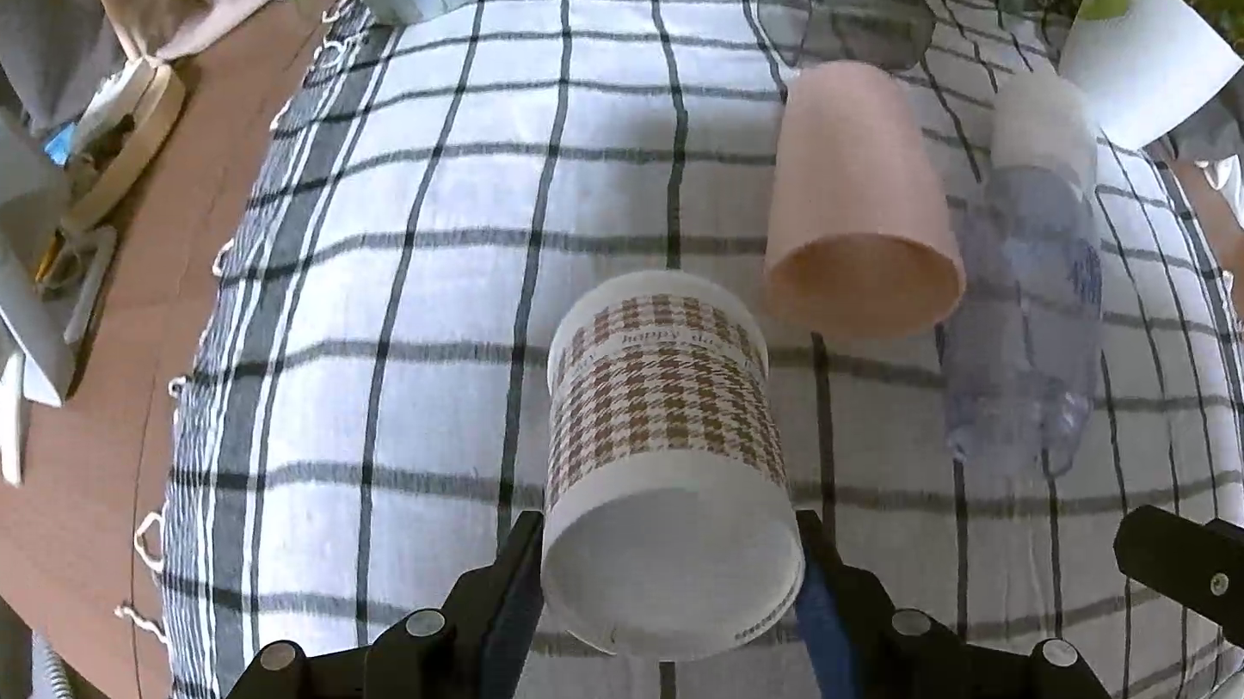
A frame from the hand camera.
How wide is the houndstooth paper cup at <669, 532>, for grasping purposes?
I'd estimate 4.9 cm.

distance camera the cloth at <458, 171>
It's roughly 22.9 cm from the lens.

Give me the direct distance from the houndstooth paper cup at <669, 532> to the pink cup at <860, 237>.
It's about 10.9 cm.

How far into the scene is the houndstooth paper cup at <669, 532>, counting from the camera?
That's 9.2 cm.

